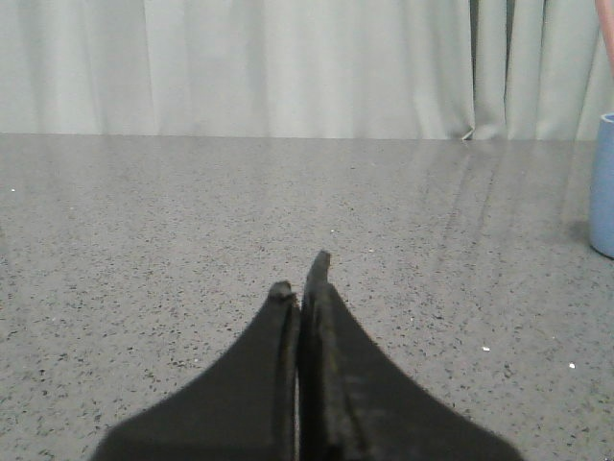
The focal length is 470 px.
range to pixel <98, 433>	206 mm
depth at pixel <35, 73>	735 mm
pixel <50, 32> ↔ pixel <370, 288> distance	660 mm
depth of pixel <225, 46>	727 mm
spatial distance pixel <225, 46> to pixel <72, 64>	238 mm
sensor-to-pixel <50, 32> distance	712 mm
